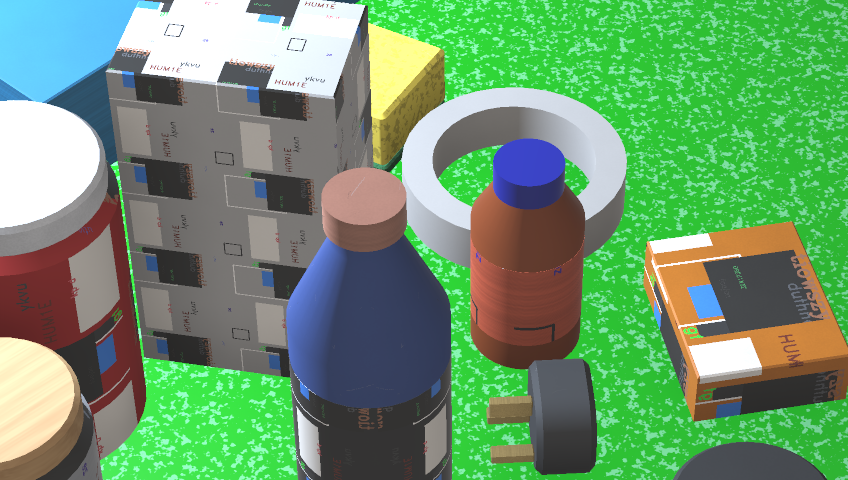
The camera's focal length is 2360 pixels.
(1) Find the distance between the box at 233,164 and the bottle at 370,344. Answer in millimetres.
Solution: I get 136 mm.
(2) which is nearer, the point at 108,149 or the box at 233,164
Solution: The box at 233,164, by the look of it.
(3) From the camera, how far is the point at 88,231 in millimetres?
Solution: Maybe 915 mm.
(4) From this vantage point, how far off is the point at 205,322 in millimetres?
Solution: The depth is 1016 mm.
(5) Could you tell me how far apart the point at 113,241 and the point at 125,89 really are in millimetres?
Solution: Somewhere around 60 mm.
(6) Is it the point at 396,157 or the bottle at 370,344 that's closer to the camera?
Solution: Closer: the bottle at 370,344
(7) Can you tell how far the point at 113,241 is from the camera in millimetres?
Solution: 931 mm from the camera.
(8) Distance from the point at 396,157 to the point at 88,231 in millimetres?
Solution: Around 244 mm, point to point.
